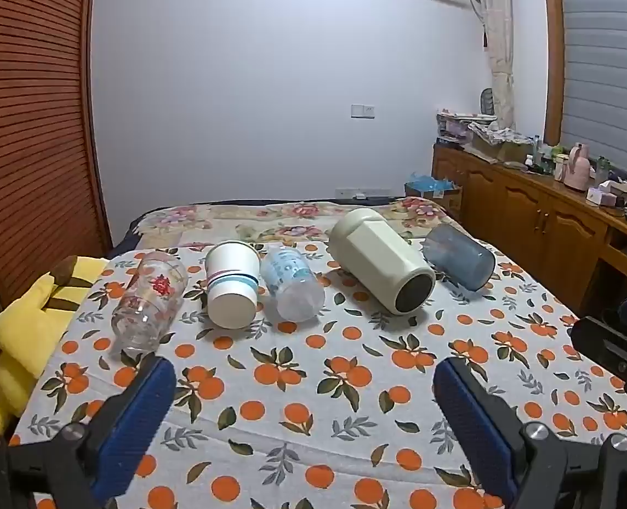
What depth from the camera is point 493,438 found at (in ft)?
0.22

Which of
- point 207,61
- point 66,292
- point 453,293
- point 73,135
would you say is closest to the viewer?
point 453,293

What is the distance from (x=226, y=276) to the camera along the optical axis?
346 millimetres

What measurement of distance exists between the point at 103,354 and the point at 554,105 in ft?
7.89

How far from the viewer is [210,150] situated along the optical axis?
6.875 ft

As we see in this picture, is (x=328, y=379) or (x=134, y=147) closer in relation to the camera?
(x=328, y=379)

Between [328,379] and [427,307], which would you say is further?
[427,307]

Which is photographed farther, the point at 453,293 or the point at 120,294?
the point at 453,293

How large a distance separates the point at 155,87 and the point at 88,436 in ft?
7.55

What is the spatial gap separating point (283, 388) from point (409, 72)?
242.5cm

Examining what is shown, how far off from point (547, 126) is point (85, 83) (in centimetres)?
246.1

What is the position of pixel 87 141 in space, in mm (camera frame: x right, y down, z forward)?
(-854, -440, 1018)

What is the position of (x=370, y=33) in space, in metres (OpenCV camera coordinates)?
(0.395, -1.521, 1.934)

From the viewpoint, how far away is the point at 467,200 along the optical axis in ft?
6.67

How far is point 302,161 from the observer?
2266mm

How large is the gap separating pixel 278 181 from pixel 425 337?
2063 millimetres

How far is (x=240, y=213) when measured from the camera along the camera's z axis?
143.8cm

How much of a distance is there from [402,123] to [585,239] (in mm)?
1540

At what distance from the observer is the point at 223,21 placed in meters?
1.72

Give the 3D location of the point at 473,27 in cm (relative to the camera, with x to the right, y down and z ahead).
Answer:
(126.7, -179.8, 198.6)

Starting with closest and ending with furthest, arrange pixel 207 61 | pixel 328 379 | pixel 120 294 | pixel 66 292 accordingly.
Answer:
pixel 328 379
pixel 120 294
pixel 66 292
pixel 207 61

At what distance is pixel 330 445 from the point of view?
0.756 ft

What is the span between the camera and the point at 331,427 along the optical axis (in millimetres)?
247
